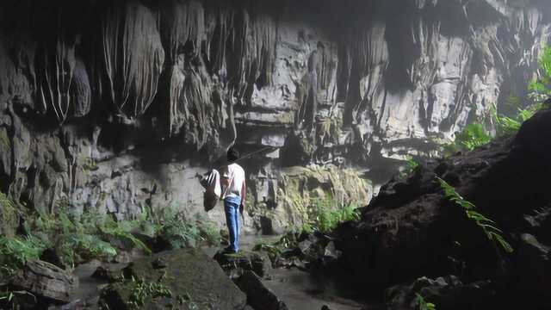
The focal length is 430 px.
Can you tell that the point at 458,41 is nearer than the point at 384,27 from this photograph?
No

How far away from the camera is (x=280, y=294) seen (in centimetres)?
540

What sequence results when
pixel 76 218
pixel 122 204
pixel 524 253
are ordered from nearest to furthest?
1. pixel 524 253
2. pixel 76 218
3. pixel 122 204

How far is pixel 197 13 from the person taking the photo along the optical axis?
36.5 ft

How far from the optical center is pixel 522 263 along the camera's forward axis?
3465mm

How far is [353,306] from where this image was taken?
4.83 metres

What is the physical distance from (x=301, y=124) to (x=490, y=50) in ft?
36.5

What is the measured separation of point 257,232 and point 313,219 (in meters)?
1.92

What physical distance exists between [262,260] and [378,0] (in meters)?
11.6

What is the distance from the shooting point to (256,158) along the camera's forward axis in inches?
562

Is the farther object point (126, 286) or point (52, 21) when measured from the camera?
point (52, 21)

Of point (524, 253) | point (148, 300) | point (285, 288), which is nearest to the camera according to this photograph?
point (524, 253)

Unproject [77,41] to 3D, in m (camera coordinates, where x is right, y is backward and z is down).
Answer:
(-4.18, -9.16, -2.39)

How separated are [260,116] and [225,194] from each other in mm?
6996

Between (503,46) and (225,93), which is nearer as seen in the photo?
(225,93)

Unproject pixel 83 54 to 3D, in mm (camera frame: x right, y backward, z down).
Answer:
(-4148, -9375, -2172)

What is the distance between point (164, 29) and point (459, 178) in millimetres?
7829

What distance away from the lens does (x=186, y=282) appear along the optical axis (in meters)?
4.52

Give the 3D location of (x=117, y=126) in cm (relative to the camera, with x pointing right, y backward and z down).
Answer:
(-380, -1041, -69)

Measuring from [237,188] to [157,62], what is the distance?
5232mm

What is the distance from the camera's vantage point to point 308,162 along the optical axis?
51.2ft

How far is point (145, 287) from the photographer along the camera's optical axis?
14.0 ft

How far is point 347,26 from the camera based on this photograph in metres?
15.1
